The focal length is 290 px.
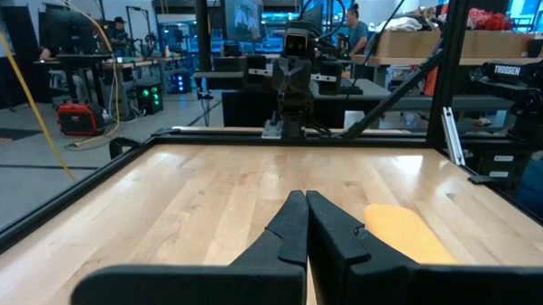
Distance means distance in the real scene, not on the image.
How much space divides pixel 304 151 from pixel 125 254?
1.563 feet

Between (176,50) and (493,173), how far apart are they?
4.892 metres

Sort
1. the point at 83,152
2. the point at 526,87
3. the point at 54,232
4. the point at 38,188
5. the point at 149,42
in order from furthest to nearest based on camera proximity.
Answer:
1. the point at 149,42
2. the point at 83,152
3. the point at 38,188
4. the point at 526,87
5. the point at 54,232

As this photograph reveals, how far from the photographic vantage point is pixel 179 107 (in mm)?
4552

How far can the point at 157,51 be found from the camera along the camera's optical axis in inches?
182.88

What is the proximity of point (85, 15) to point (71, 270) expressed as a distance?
164.28 inches

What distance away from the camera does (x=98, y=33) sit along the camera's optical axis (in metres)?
3.770

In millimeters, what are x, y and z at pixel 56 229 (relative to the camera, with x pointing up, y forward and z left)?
(-115, 437, 320)

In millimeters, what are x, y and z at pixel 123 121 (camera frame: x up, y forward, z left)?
(402, 3828, 1920)

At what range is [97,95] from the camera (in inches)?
145.19

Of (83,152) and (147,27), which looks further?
(147,27)

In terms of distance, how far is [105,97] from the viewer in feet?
12.265

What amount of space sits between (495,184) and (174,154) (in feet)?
2.315

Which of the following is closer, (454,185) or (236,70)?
(454,185)

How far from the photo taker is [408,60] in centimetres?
171.0

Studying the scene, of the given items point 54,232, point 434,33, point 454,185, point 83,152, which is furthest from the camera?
point 83,152

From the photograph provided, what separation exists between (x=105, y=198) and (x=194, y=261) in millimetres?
263

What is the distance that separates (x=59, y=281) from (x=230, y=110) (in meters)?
1.378

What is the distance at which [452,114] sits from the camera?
2.291ft

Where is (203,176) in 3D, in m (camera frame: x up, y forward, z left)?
(-0.050, 0.608, 0.140)

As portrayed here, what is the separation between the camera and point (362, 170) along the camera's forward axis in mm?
622

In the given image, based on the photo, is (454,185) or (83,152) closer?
(454,185)

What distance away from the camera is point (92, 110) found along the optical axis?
344.5cm
